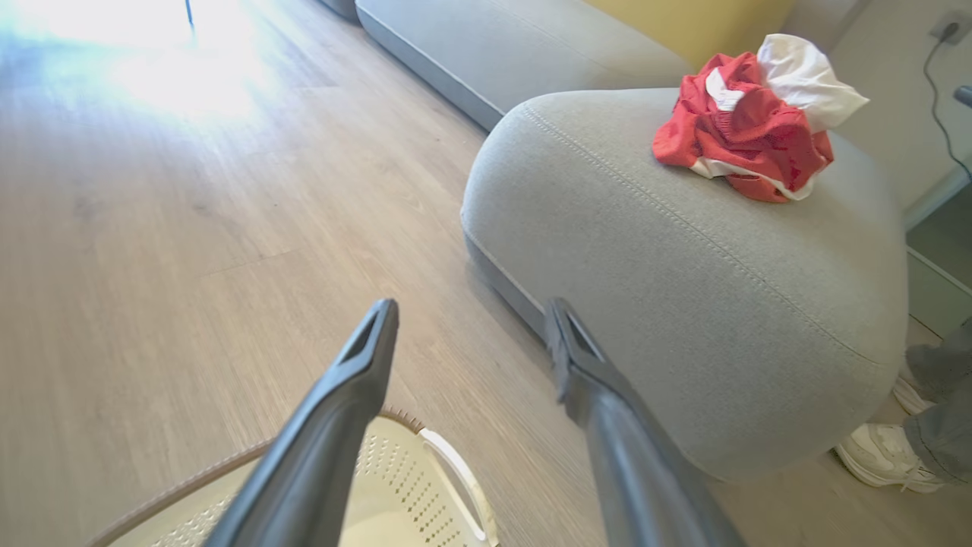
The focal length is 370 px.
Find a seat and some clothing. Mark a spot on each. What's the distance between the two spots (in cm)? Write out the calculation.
Seat: at (683, 267), depth ≈ 39.7 cm
Clothing: at (748, 129), depth ≈ 38.6 cm
Offset across the image ≈ 16.1 cm
Depth offset = 39.7 − 38.6 = 1.1 cm
Distance = √(offset across the image² + depth offset²) = √(16.1² + 1.1²) = 16.1 cm
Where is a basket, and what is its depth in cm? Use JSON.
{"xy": [402, 486], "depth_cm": 40.8}
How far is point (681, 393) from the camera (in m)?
0.429
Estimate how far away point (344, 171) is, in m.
0.834
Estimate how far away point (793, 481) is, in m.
0.605
